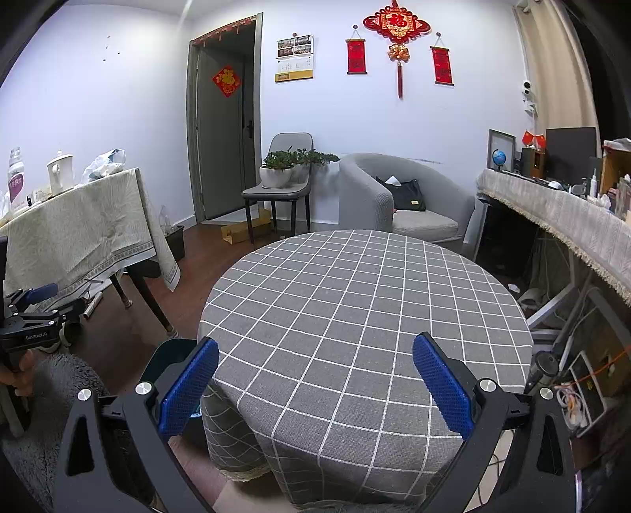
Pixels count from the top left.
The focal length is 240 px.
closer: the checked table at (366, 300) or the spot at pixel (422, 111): The checked table at (366, 300).
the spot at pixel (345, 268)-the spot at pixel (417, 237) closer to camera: The spot at pixel (345, 268).
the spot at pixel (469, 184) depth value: 1428 mm.
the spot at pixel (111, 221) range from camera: 507 mm.
